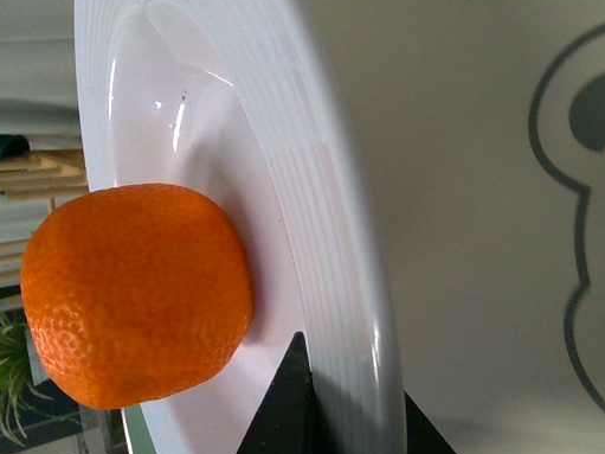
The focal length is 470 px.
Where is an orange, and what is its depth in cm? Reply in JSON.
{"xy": [136, 283], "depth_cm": 12.5}
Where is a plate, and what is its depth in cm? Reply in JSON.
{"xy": [207, 96], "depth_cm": 15.4}
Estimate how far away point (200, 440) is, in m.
0.18
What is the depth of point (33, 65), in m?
0.35
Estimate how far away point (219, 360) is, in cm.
14.6
